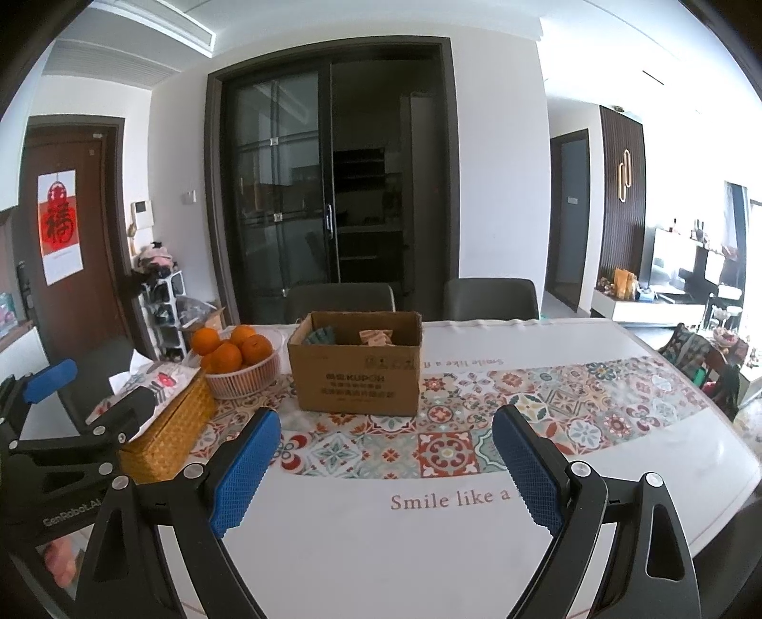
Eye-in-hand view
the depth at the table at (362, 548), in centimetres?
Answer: About 29.4cm
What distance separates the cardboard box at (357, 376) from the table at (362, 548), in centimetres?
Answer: About 28.3cm
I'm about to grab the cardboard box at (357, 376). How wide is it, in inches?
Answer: About 9.0in
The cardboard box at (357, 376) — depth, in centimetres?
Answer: About 49.9cm
